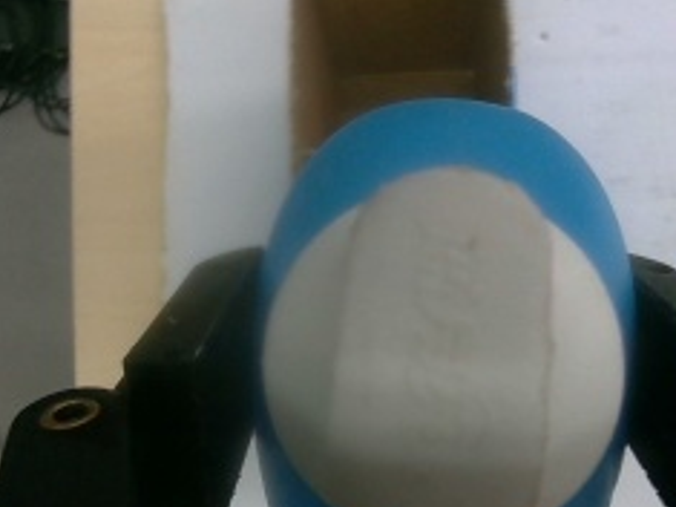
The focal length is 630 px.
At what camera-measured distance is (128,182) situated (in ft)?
1.58

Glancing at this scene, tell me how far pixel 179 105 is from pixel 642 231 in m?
0.34

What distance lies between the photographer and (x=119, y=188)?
48.2 centimetres

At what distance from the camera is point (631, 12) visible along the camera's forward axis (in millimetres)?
429

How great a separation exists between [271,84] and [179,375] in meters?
0.41

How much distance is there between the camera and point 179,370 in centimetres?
7.2

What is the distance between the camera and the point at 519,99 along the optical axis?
0.43 metres

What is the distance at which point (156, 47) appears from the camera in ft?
1.59

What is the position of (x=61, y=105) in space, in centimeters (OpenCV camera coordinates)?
(-51.4, -27.6, 120.0)

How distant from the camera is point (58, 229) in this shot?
118.5cm

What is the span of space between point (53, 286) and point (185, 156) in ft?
2.72

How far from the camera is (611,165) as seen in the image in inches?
16.56

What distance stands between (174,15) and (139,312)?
22.3 centimetres

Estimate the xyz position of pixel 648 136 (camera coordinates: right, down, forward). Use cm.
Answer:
(21.3, -8.0, 41.9)

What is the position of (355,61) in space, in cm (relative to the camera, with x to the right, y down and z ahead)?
(1.2, -12.1, 40.0)

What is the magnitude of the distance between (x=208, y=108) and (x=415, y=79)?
15.8cm

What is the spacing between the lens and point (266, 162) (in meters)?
0.46
